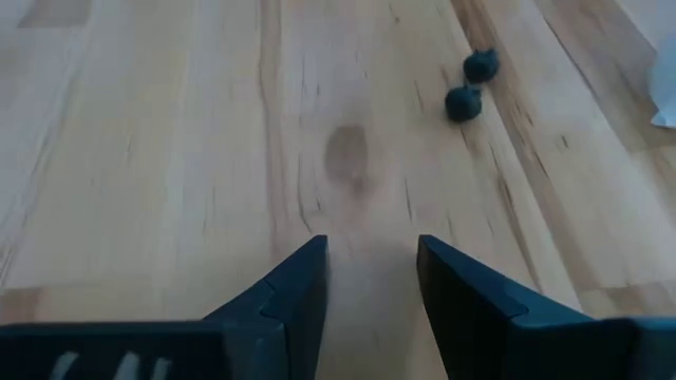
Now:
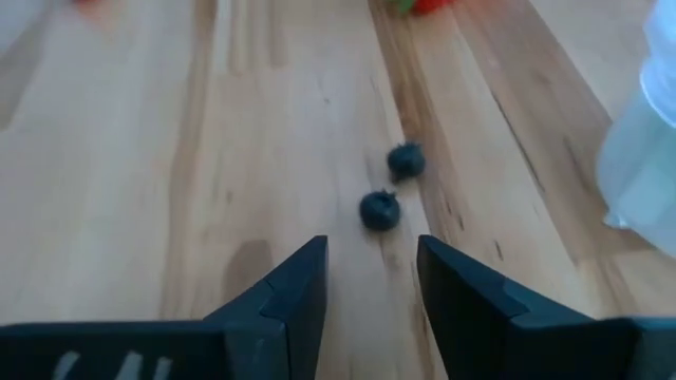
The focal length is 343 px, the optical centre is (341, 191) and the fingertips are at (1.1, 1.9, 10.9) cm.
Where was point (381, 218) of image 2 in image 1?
[466, 105]
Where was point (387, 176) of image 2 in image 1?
[463, 80]
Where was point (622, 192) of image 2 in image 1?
[667, 100]
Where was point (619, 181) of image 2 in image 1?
[665, 90]
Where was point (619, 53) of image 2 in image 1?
out of view
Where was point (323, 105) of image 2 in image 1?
[394, 23]
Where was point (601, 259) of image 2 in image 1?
[651, 150]
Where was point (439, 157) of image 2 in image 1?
[505, 69]
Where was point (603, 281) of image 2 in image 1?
[654, 168]
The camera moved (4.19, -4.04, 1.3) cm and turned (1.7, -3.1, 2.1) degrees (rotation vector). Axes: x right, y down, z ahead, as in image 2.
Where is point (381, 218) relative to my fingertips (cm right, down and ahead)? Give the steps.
Same point in image 1: (466, 105)
Lens distortion: small
With the camera's turn undone = (466, 105) rotated by (-1.7, 3.1, -2.1) degrees = (483, 109)
Parallax in y = 109 - 218 = -109 px
Pixels from centre = 109 - 191 = -82 px
Depth = (focal length × move down - pixels from centre × move ahead) / parallax = (343 × (-4.04) - (-82) × 1.3) / (-109) = (-1385.72 - (-106.6)) / (-109) = -1279.12 / (-109) = 11.7 cm
Right of the camera = (x - centre x) × depth / focal length = (381 - 341) × 11.7 / 343 = 1.4 cm
Down from the camera = (y - centre y) × depth / focal length = (218 - 191) × 11.7 / 343 = 0.9 cm
Offset = (right, down, depth) - fingertips = (1.4, 0.9, 11.7) - (1.1, 1.9, 10.9) = (0.3, -1.0, 0.8) cm
Between the fingers? maybe
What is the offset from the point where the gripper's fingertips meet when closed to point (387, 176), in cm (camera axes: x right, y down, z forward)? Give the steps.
Same point in image 1: (463, 80)
Lens distortion: small
With the camera's turn undone = (463, 80) rotated by (-1.7, 3.1, -2.1) degrees = (479, 84)
Parallax in x = 479 - 387 = 92 px
Pixels from centre = 479 - 341 = 138 px
Depth = (focal length × move right - pixels from centre × move ahead) / parallax = (343 × 4.19 - 138 × 1.3) / 92 = (1437.17 - 179.4) / 92 = 1257.77 / 92 = 13.7 cm
Right of the camera = (x - centre x) × depth / focal length = (387 - 341) × 13.7 / 343 = 1.8 cm
Down from the camera = (y - centre y) × depth / focal length = (176 - 191) × 13.7 / 343 = -0.6 cm
Offset = (right, down, depth) - fingertips = (1.8, -0.6, 13.7) - (1.1, 1.9, 10.9) = (0.7, -2.5, 2.8) cm
Between the fingers? no
